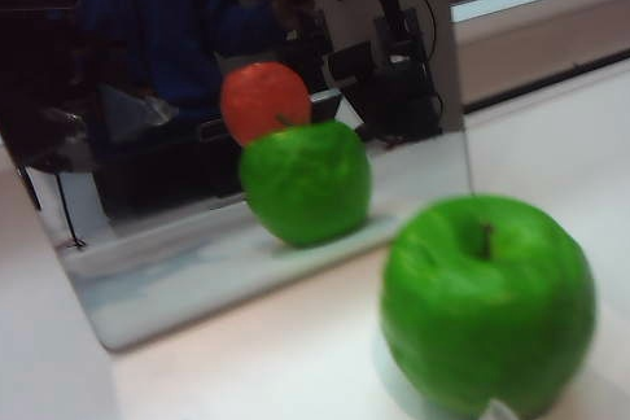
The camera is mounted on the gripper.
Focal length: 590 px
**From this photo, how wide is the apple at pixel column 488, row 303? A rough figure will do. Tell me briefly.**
It measures about 76 millimetres.

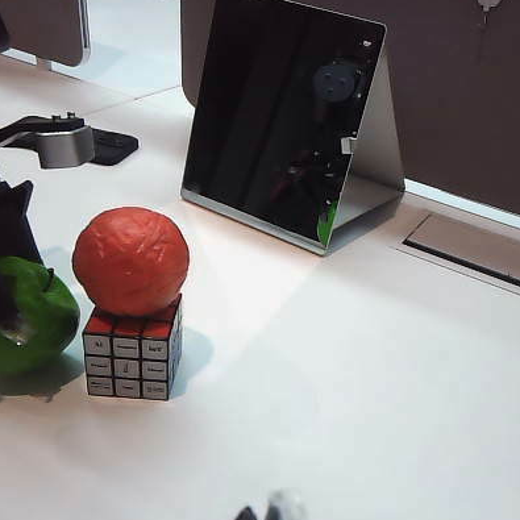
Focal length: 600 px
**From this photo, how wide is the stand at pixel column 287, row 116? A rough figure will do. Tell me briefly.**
It measures about 238 millimetres.

